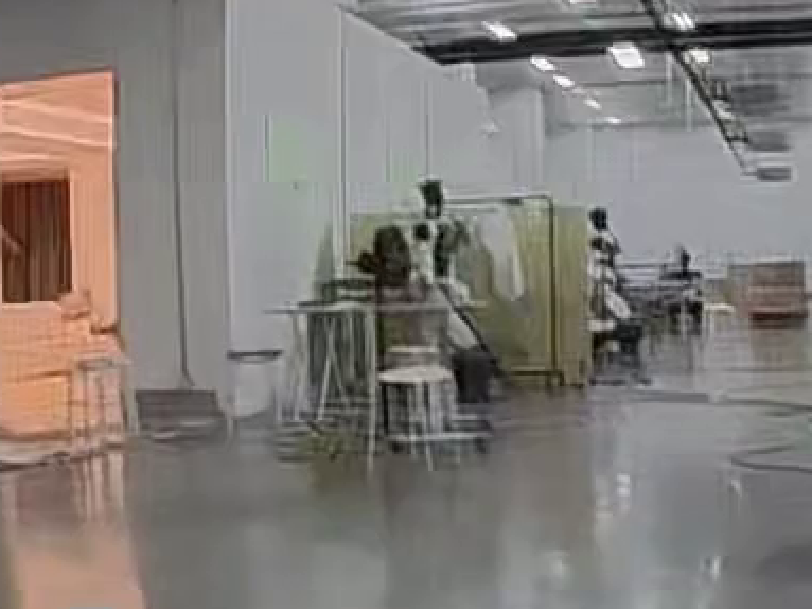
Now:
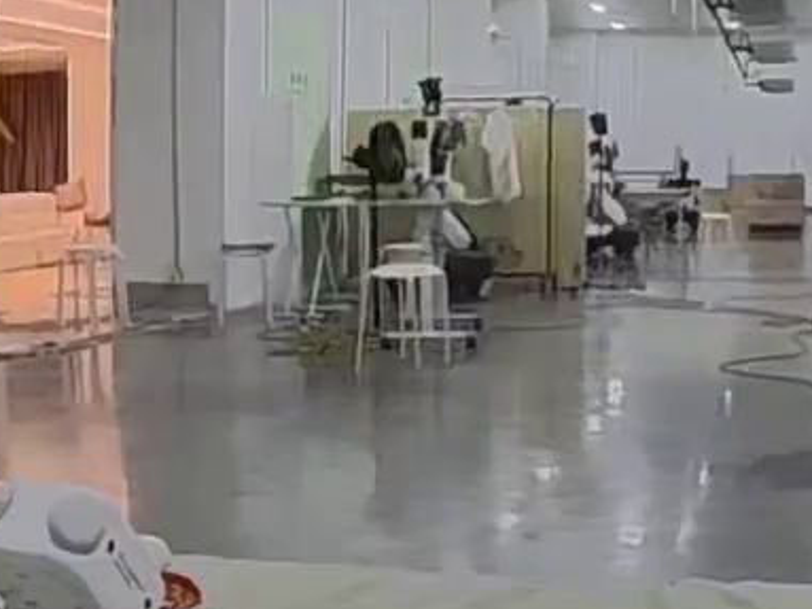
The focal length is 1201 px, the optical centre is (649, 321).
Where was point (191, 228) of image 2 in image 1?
[198, 335]
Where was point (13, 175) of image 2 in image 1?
[18, 284]
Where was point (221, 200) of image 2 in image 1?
[227, 307]
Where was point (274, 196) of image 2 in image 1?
[279, 301]
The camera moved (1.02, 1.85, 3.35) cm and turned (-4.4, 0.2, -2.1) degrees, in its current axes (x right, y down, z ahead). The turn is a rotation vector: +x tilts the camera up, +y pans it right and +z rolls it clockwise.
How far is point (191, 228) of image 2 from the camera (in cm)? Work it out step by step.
Match in image 1: (198, 335)
Lens distortion: too large to triangulate
Depth by eye: about 679.8 cm
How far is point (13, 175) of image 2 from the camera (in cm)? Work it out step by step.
Match in image 1: (18, 284)
Lens distortion: too large to triangulate
Depth by eye: about 702.3 cm
